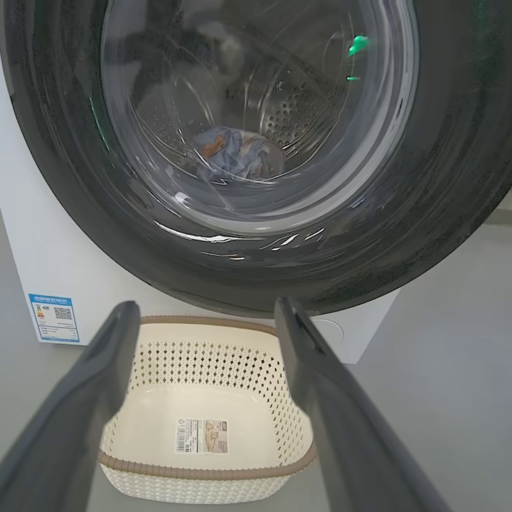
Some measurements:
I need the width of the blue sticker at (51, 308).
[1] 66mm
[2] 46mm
1
